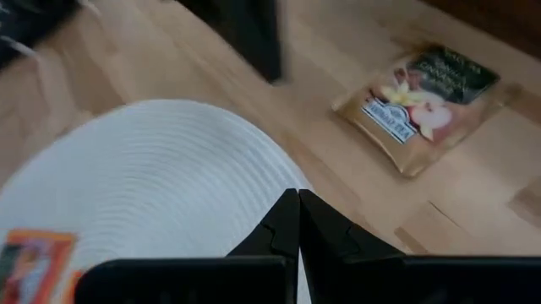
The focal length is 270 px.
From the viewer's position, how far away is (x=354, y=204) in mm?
151

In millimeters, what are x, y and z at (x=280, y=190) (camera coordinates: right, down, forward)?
(4, 23, 169)

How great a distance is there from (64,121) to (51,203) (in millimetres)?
99

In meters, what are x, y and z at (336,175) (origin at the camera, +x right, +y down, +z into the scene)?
(0.037, 0.013, 0.162)

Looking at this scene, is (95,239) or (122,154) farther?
(122,154)

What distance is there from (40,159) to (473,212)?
35.9 cm

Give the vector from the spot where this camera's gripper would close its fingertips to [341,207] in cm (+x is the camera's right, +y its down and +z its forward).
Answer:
(2.7, 1.2, 4.4)

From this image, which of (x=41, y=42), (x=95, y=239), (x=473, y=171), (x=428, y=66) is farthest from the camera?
(x=41, y=42)

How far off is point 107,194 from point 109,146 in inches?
1.91

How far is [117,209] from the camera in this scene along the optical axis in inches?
8.14

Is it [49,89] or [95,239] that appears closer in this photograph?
[95,239]

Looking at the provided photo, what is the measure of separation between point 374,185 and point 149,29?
0.30m

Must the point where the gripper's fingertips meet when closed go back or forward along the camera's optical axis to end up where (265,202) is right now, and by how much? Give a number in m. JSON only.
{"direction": "forward", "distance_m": 0.060}

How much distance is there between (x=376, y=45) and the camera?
0.631 ft

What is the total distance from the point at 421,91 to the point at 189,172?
0.536ft

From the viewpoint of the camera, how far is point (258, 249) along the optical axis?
0.198 ft

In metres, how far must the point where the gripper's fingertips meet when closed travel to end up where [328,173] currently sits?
0.06

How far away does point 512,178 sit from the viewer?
131 millimetres

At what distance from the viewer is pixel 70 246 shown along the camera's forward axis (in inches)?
8.13

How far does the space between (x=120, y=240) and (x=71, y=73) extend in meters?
0.25

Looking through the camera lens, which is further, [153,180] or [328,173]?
[153,180]

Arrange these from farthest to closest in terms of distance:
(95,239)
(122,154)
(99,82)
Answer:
(99,82), (122,154), (95,239)

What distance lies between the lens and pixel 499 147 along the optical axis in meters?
0.14

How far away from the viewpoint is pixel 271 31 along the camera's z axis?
140 mm

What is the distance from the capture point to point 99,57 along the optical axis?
323 mm

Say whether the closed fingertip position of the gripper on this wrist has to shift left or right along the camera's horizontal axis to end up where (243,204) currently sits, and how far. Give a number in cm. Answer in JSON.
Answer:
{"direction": "left", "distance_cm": 3.0}

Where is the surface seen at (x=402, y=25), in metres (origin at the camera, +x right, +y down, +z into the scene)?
(0.090, -0.090, 0.191)
